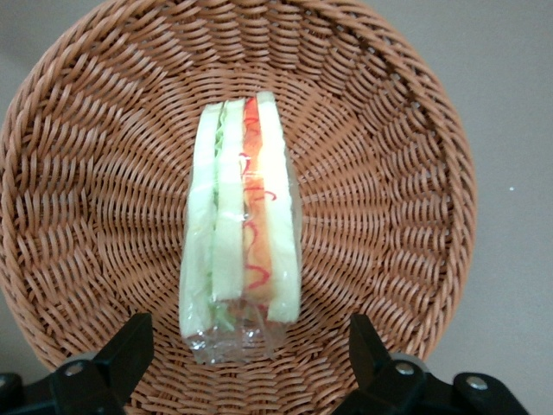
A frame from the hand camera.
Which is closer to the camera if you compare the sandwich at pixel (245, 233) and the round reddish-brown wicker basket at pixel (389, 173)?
The sandwich
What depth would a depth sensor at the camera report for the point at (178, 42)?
213 mm
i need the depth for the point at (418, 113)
204 mm
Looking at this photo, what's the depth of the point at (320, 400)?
219 mm
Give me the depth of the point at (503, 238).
266 mm
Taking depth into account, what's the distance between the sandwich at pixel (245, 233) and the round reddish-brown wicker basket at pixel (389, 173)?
138 mm
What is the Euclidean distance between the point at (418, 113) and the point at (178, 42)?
157 mm
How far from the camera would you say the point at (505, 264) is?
268 mm
